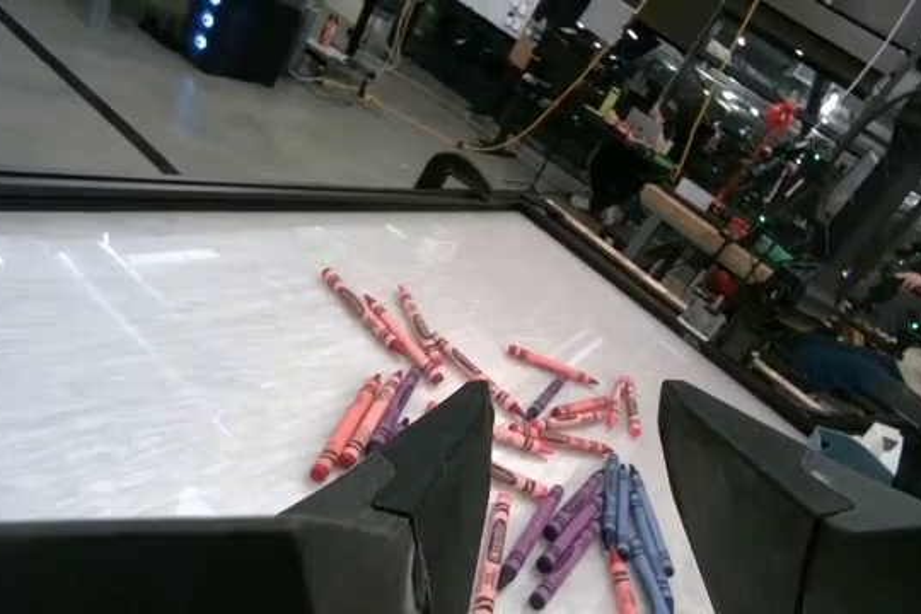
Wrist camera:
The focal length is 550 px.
Q1. If this photo were mirrored by mistake, on which side of the blue crayon at pixel x=669, y=570 would the purple crayon at pixel x=526, y=543 appear, right or left?
A1. right

Q2. Which way should the camera pan to push the blue crayon at pixel x=669, y=570 out of the frame as quickly as possible: right or left?
A2. left

